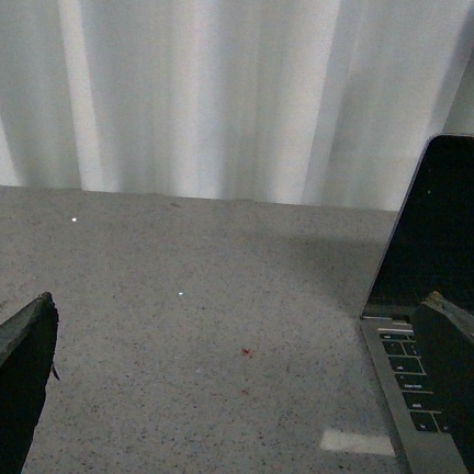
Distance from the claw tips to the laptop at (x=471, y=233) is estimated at 13.9 inches.
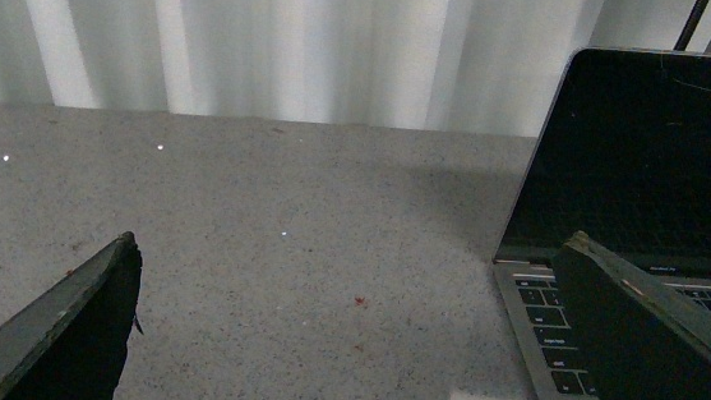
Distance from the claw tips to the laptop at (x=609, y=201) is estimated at 14.7 inches.
